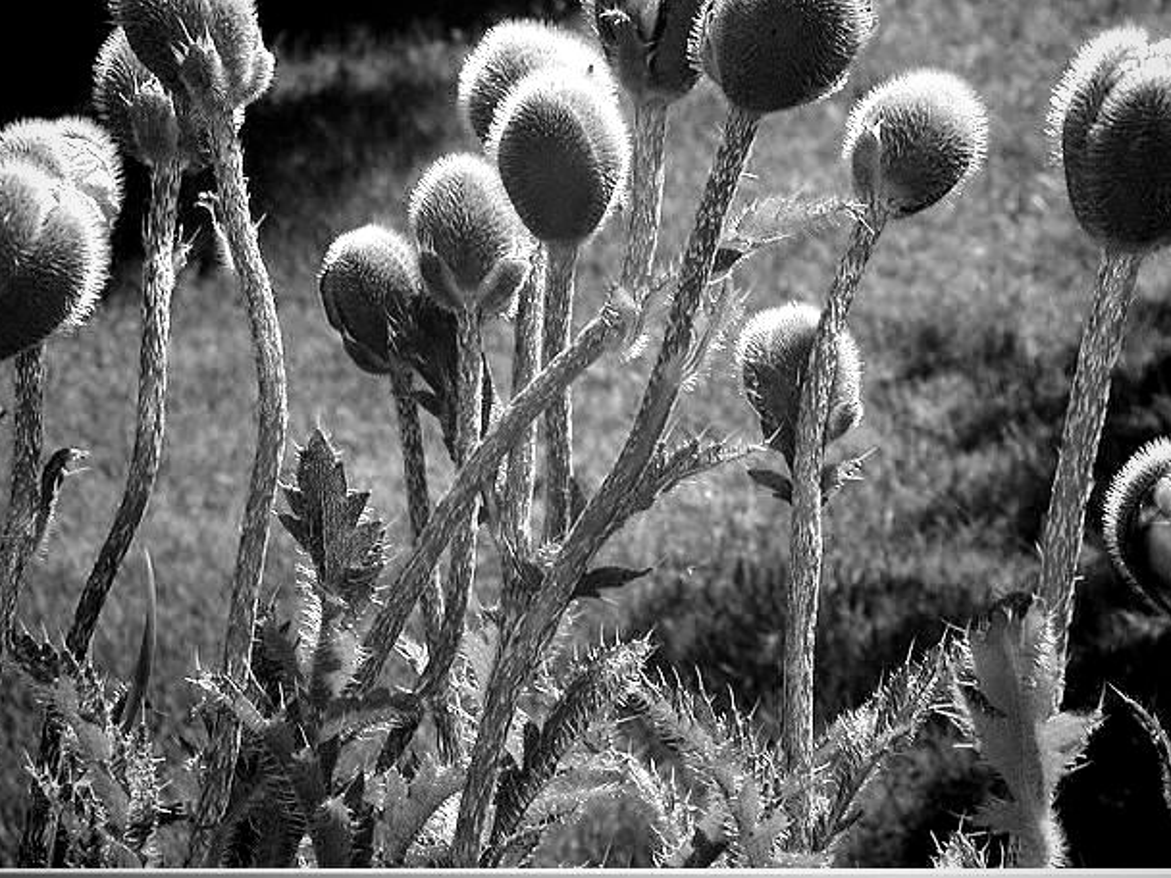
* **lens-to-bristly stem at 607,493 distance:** 44.1 centimetres
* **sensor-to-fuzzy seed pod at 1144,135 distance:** 44.2 centimetres
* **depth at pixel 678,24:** 46.5 centimetres
